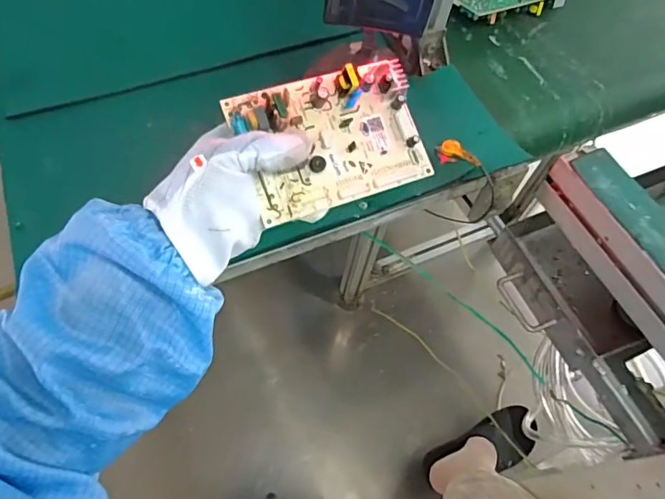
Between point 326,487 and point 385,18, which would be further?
point 326,487

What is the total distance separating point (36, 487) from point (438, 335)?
1.004 m

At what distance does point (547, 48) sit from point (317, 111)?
34.2 cm

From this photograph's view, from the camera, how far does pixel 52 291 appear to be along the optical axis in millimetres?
307

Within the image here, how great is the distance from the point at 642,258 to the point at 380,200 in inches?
8.44

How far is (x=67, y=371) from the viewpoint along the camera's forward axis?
0.289 meters

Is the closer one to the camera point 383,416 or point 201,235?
point 201,235

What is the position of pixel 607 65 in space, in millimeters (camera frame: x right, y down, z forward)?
(304, -204, 550)

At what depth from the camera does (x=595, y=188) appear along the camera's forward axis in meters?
0.430

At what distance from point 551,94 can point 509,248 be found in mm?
170

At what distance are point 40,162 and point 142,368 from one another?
23.4 centimetres

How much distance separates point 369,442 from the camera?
110.5 cm

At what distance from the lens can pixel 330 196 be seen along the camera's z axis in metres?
0.361

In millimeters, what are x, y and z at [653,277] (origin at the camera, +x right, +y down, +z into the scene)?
(255, 21, 406)

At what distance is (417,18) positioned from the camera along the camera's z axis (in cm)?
32.9

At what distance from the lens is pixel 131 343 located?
0.985 ft

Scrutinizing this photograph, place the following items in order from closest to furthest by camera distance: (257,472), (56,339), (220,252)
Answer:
1. (56,339)
2. (220,252)
3. (257,472)

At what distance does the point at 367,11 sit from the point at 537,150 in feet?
0.917

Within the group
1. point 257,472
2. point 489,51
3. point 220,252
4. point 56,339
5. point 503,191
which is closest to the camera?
point 56,339

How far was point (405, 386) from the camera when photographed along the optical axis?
1128mm

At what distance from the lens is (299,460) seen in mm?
1071

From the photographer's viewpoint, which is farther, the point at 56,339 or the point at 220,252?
the point at 220,252

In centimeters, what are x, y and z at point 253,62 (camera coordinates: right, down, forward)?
(-8.5, -20.2, 51.8)
